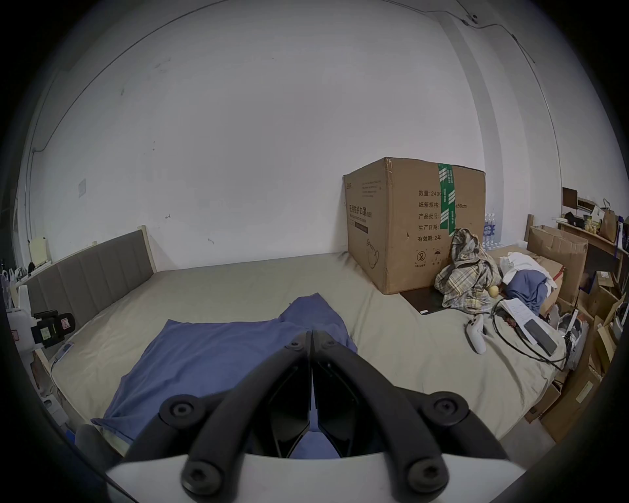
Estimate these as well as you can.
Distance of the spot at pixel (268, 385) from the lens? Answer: The camera is 58 mm from the spot at pixel (268, 385).
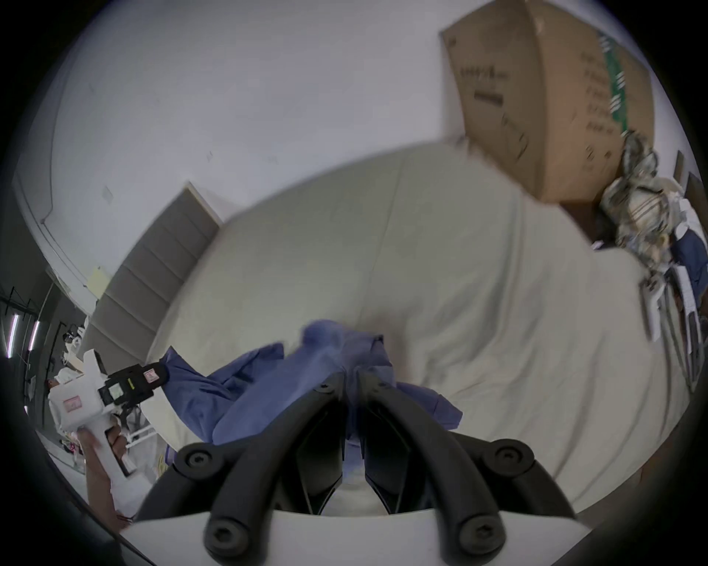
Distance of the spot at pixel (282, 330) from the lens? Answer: The camera is 407 mm from the spot at pixel (282, 330).
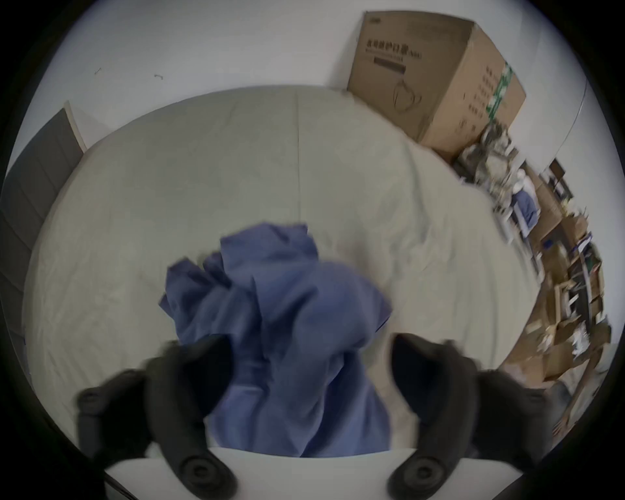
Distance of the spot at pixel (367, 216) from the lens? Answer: The camera is 258 mm from the spot at pixel (367, 216).
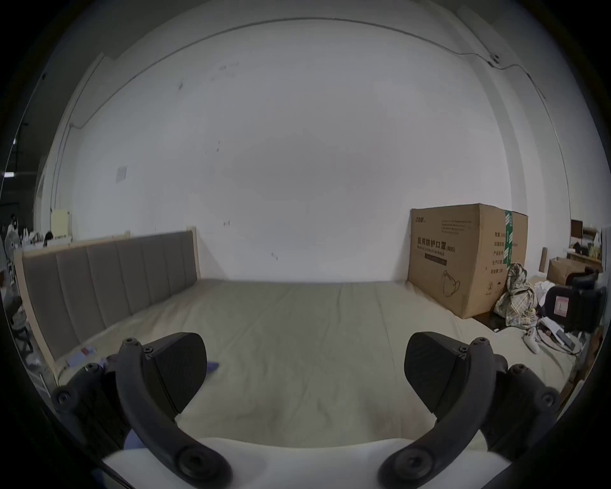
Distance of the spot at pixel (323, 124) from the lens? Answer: The camera is 1021 mm from the spot at pixel (323, 124).
